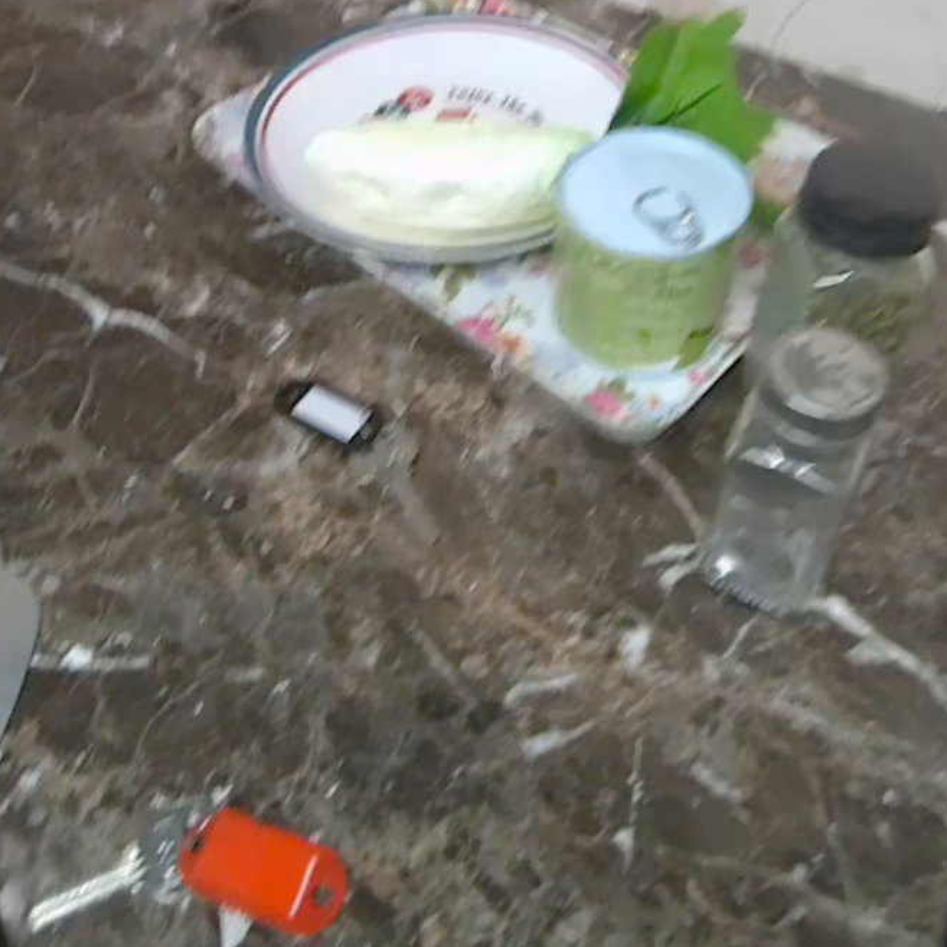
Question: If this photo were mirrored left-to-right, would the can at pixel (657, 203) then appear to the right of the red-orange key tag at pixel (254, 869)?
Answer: no

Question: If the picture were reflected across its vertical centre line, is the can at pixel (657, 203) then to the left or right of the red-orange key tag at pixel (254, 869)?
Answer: left

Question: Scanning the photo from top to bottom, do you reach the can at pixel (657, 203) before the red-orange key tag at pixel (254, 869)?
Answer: yes

